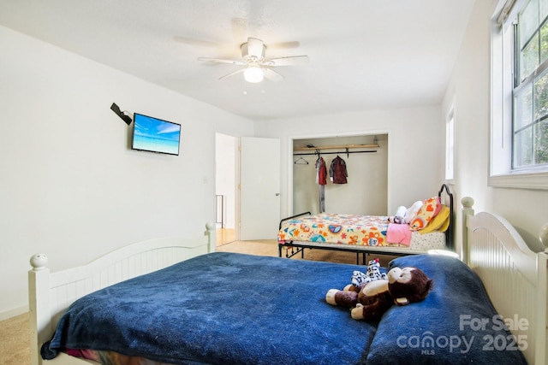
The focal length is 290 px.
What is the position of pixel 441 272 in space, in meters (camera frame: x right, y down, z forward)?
(0.77, 0.41, 1.32)

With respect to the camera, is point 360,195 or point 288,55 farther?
point 360,195

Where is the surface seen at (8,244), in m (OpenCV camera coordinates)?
(-2.14, 0.50, 2.30)

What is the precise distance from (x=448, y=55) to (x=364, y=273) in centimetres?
235

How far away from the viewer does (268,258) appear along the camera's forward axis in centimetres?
222

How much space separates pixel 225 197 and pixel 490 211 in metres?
5.68

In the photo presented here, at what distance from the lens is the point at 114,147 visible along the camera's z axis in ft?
10.3

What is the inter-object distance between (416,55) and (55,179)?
361 centimetres

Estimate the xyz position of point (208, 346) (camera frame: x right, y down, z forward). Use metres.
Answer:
(-0.24, 0.61, 1.06)

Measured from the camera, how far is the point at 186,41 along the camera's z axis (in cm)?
249

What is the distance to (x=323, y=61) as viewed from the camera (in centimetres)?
290

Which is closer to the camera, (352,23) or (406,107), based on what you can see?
(352,23)

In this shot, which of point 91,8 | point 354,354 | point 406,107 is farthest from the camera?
point 406,107

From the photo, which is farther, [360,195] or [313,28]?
[360,195]

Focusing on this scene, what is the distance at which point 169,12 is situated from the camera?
2074mm

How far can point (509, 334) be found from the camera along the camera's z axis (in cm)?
90

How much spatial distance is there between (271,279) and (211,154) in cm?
324

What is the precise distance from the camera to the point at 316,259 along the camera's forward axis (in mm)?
4043

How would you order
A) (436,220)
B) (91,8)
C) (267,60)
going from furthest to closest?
(436,220), (267,60), (91,8)

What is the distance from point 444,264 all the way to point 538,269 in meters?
0.75

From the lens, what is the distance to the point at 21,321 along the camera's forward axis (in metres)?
2.26

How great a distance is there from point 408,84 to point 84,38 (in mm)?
3524

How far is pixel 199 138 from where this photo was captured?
4406mm
